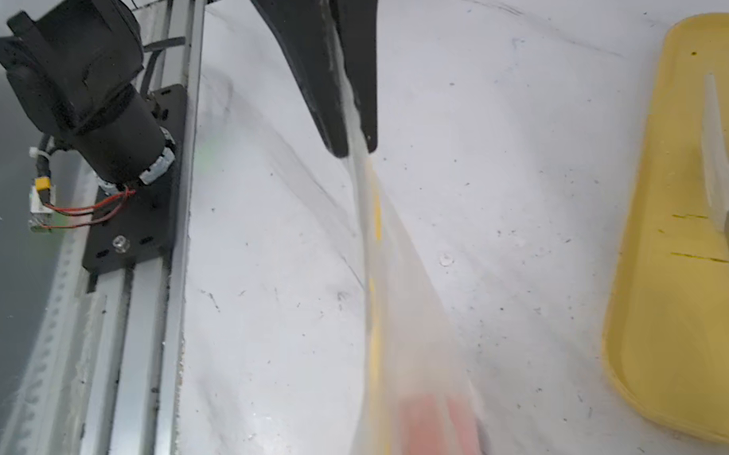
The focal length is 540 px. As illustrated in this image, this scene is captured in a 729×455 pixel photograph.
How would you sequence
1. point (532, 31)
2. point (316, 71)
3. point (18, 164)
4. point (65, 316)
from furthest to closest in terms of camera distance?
point (18, 164) → point (532, 31) → point (65, 316) → point (316, 71)

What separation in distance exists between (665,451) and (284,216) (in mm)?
271

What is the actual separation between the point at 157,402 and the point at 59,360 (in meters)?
0.089

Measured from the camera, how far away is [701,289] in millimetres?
281

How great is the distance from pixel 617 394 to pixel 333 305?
0.166 metres

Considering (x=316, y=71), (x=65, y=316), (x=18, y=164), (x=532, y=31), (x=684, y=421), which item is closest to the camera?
(x=316, y=71)

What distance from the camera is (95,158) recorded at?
16.11 inches

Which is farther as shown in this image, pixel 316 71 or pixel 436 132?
pixel 436 132

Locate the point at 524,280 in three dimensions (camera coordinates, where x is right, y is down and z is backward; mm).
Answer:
(94, 29, -314)

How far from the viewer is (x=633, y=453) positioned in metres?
0.244

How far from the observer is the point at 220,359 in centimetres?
33.4

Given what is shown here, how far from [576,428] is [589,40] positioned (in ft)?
0.981

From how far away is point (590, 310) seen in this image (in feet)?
0.957

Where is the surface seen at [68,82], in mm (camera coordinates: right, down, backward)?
(-192, -88, -354)

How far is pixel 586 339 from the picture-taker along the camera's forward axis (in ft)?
0.927

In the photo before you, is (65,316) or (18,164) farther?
(18,164)

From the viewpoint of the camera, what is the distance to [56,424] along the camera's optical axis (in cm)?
33.5

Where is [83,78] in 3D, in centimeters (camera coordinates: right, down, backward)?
(-18.4, -9.1, -35.7)

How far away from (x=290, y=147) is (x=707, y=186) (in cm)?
29.5

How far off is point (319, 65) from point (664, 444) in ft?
0.756

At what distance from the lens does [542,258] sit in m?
0.320

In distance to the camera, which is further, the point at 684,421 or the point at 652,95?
the point at 652,95

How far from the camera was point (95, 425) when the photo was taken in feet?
1.076
